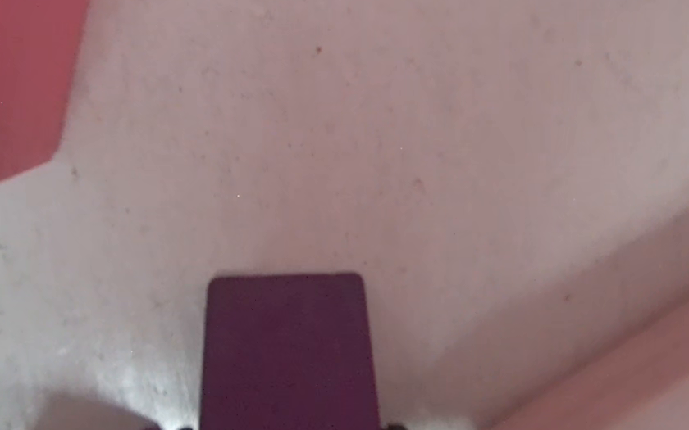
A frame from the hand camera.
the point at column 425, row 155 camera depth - 0.10 m
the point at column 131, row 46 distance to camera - 0.09 m
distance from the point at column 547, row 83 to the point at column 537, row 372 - 0.05 m
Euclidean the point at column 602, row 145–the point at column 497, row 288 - 0.03 m
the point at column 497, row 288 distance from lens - 0.11 m
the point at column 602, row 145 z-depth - 0.10 m
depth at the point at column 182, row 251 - 0.10 m
